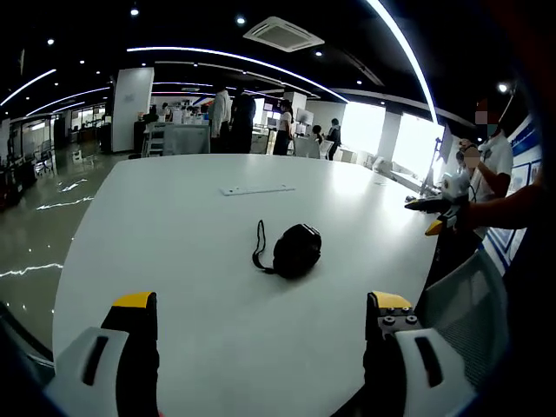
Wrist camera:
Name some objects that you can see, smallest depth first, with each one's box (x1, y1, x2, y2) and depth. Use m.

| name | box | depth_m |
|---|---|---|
| white ruler | [220, 184, 295, 196] | 0.602 |
| gray mesh chair | [163, 124, 210, 156] | 1.420 |
| gray mesh chair | [294, 137, 321, 159] | 1.737 |
| gray mesh chair | [320, 140, 334, 159] | 3.797 |
| white pillar | [376, 111, 401, 162] | 4.160 |
| white pillar | [284, 92, 307, 119] | 6.183 |

